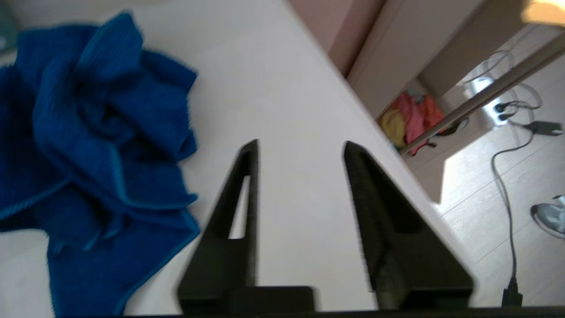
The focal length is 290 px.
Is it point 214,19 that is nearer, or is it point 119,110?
point 119,110

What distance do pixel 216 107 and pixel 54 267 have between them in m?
0.179

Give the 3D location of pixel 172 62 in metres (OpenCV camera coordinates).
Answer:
(-0.097, -0.085, 0.245)

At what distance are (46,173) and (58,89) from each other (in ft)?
0.204

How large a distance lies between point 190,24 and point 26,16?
143mm

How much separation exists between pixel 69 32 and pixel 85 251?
0.520 feet

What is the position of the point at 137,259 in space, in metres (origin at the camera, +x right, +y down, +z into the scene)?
(-0.113, 0.077, 0.217)

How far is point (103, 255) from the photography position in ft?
0.708

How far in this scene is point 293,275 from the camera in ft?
0.749

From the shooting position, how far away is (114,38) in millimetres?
192

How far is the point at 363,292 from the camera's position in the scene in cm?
22.9

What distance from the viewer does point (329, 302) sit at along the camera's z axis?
0.225 meters

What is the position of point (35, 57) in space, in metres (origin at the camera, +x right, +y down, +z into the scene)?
(-0.149, -0.062, 0.169)

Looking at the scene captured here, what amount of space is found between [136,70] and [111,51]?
21 mm

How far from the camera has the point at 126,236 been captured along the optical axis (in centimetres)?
22.0

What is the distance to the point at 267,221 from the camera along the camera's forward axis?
238 millimetres

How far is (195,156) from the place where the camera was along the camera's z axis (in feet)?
0.823

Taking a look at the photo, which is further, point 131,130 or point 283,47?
point 283,47

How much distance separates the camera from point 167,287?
22.0 centimetres

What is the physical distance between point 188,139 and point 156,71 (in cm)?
6.3

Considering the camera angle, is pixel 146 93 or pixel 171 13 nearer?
pixel 146 93
